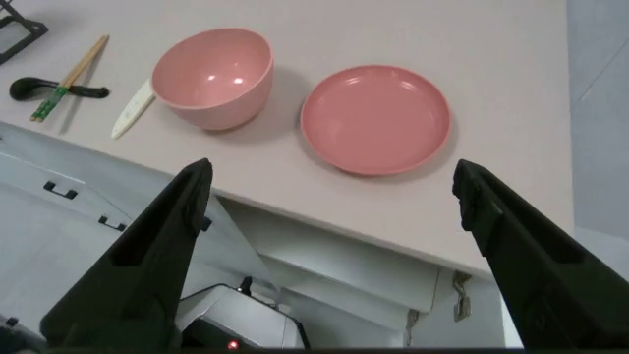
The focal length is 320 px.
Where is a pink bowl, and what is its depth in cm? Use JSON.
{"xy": [210, 76], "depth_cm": 42.8}
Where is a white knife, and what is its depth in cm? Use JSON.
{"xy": [132, 108], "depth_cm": 44.1}
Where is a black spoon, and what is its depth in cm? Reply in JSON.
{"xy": [24, 89], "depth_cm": 48.4}
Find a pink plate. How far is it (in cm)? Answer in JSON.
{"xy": [374, 117], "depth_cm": 38.8}
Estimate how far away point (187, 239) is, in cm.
10.2
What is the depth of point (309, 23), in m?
0.506
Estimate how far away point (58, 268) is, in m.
1.227
